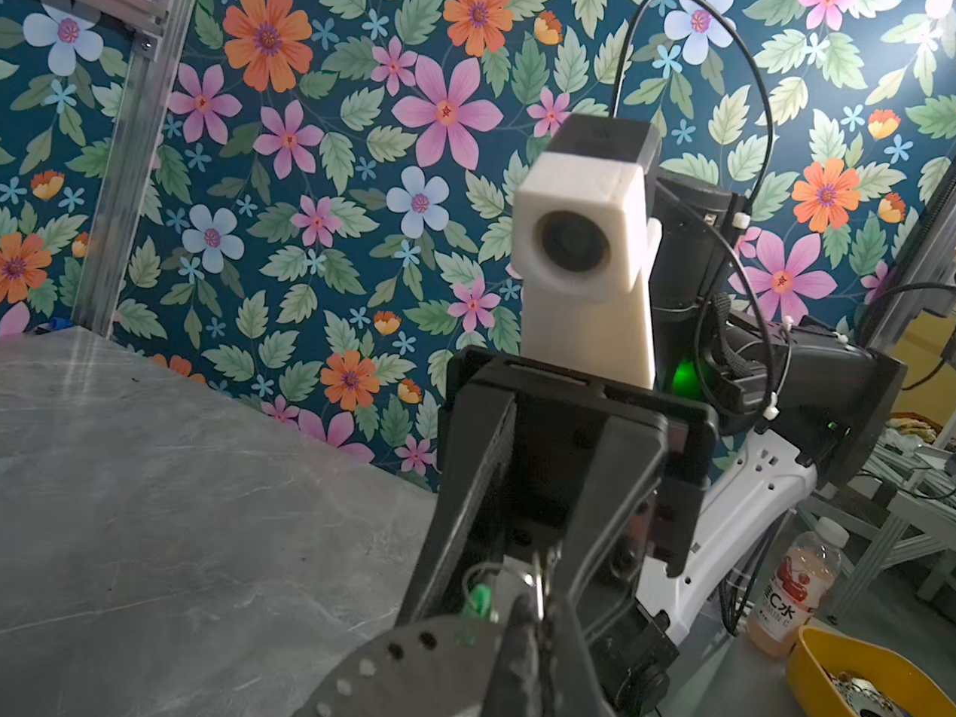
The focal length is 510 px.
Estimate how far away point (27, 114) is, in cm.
55.4
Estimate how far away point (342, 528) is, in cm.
58.2
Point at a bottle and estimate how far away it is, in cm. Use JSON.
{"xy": [809, 572], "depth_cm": 69.4}
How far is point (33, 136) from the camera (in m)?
0.570
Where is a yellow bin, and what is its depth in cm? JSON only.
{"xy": [813, 641], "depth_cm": 71.8}
